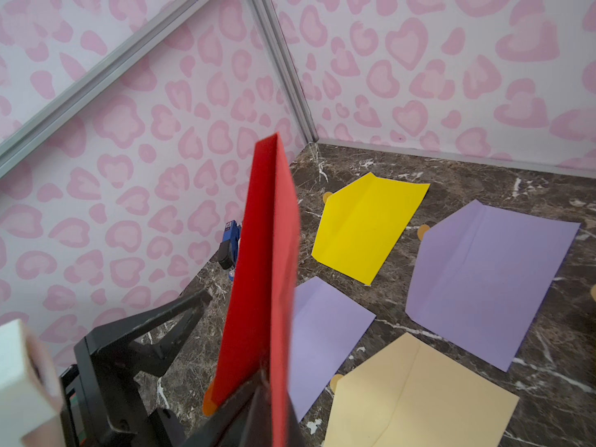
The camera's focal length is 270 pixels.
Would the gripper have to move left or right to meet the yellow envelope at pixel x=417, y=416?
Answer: Right
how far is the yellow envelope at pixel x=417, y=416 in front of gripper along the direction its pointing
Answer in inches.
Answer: 6.0 in
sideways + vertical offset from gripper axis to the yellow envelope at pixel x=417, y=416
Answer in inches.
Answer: 7.1 in to the right; 9.2 in down
